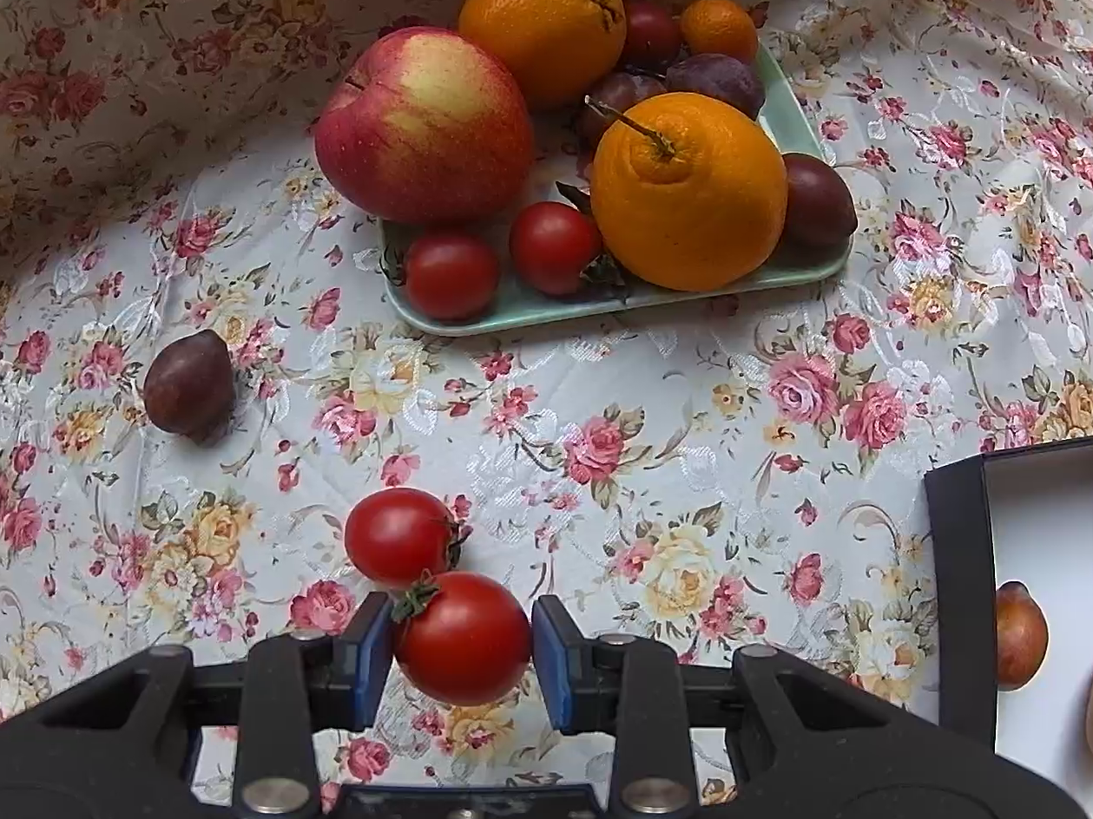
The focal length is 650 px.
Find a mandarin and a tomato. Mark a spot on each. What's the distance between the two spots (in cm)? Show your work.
Mandarin: pixel (691, 193), depth ≈ 17.0 cm
Tomato: pixel (556, 241), depth ≈ 20.9 cm
Gap across the image ≈ 3.6 cm
Depth gap = 20.9 - 17.0 = 3.9 cm
Distance = √(gap across the image² + depth gap²) = √(3.6² + 3.9²) = 5.3 cm
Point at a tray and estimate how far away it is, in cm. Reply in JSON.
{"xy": [517, 307], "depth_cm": 23.2}
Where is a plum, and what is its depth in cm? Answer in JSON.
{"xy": [720, 76], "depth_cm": 20.9}
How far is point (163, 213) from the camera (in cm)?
27.5
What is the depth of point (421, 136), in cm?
18.3
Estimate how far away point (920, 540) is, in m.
0.192
